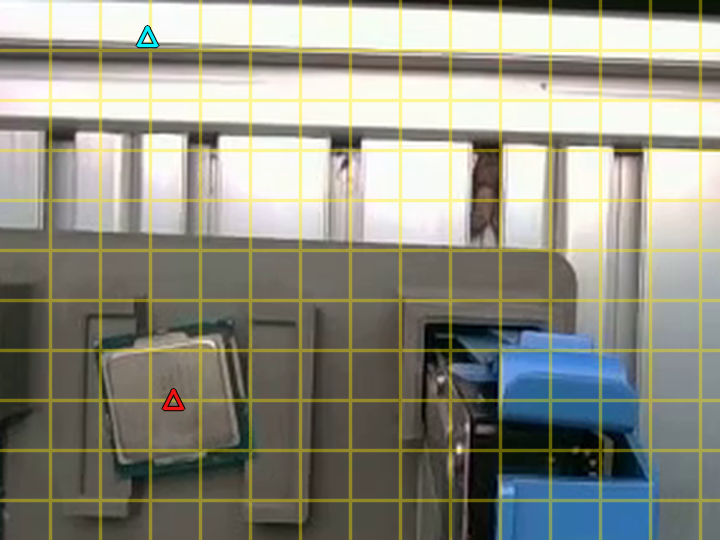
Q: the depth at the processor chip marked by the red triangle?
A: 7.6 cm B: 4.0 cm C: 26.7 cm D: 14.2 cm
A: C
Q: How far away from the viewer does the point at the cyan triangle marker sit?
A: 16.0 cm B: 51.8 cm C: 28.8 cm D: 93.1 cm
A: C
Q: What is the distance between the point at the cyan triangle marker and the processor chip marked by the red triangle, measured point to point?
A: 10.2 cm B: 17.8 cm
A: A
